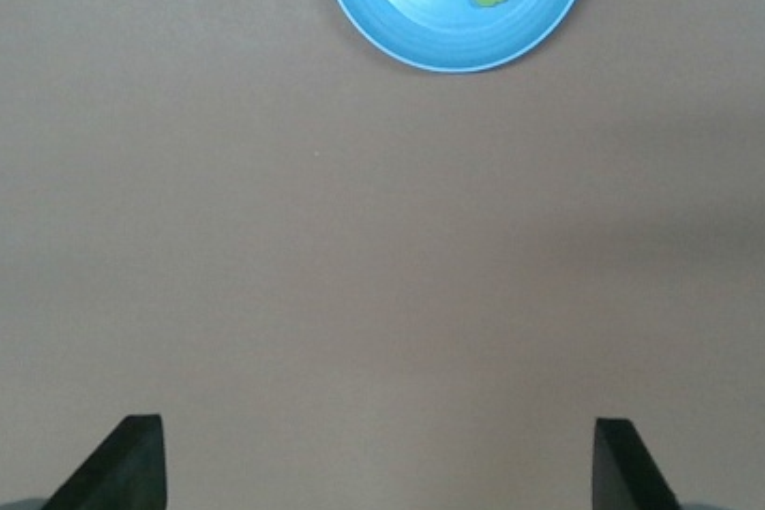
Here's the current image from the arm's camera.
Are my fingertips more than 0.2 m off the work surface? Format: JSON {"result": true}
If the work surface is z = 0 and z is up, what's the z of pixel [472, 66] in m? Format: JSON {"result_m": 0.019}
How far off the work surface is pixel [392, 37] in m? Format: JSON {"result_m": 0.015}
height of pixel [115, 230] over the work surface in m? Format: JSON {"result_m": 0.000}
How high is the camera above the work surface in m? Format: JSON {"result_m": 0.583}
